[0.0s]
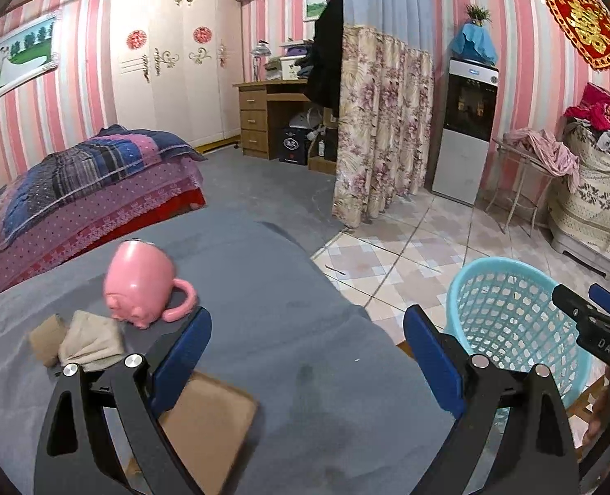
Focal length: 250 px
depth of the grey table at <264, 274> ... 295 mm
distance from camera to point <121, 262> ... 206 mm
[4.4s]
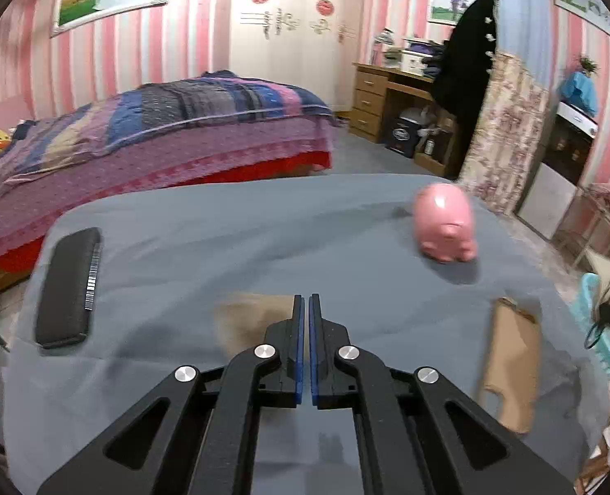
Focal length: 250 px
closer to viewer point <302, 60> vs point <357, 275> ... Point <357, 275>
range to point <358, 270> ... 249 mm
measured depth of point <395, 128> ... 1986 mm
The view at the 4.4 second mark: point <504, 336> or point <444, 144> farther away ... Point <444, 144>
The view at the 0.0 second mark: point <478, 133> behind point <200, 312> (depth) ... 1176 mm
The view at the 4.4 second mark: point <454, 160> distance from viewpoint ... 1619 mm
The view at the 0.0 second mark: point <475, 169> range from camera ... 1393 mm
